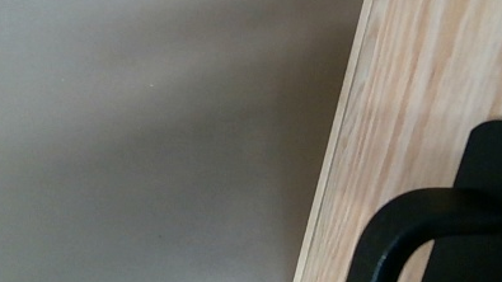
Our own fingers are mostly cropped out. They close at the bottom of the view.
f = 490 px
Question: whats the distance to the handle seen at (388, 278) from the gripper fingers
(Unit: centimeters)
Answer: 6.0 centimeters

